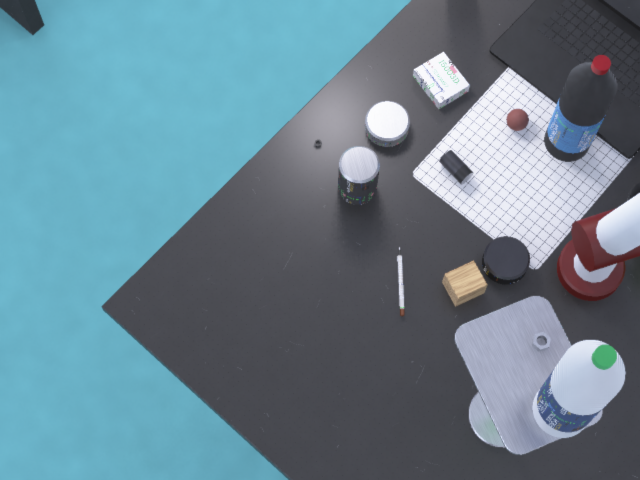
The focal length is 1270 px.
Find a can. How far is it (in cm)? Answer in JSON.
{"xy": [387, 123], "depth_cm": 239.9}
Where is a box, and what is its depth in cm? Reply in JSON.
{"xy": [441, 80], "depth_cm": 244.0}
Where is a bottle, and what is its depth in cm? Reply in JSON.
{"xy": [581, 109], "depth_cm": 221.1}
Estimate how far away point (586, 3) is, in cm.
252.0
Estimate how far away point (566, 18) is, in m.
2.51
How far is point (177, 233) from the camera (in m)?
2.35
